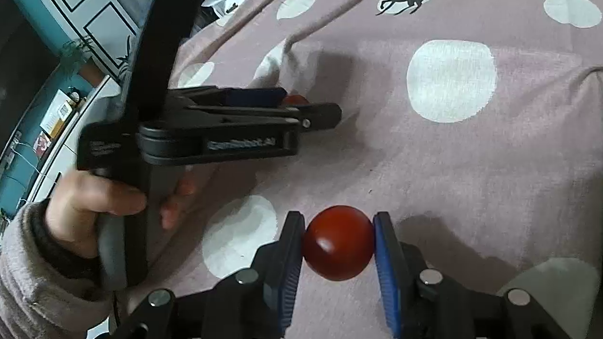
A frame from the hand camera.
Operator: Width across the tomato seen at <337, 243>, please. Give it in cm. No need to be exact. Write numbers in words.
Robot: three centimetres
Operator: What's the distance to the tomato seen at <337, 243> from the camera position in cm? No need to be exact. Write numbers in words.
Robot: eleven centimetres
